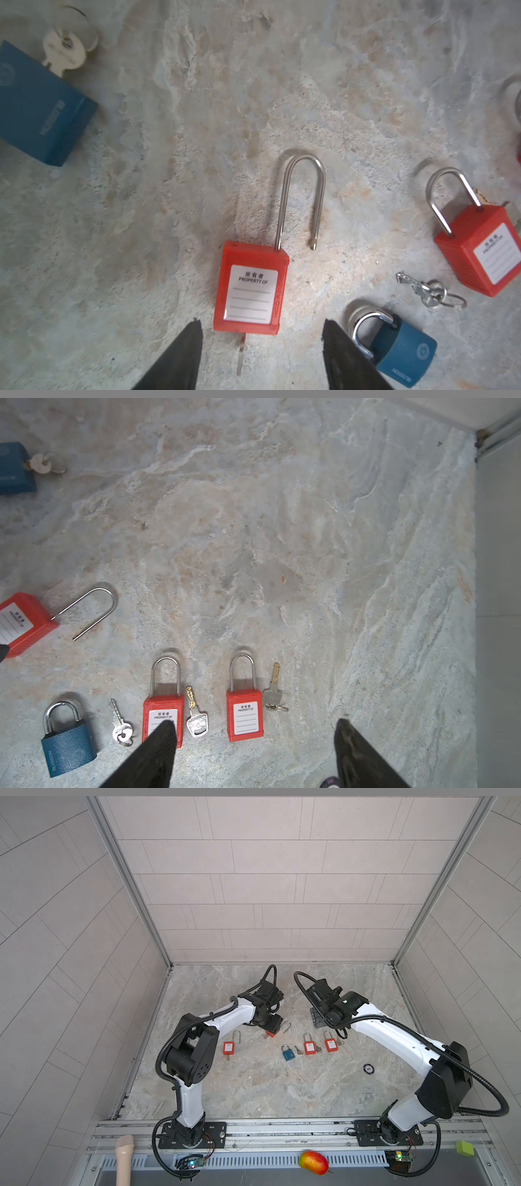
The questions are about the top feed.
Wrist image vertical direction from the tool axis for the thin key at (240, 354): down
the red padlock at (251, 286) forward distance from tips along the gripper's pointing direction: 0.03 m
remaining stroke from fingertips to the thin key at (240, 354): 0.03 m
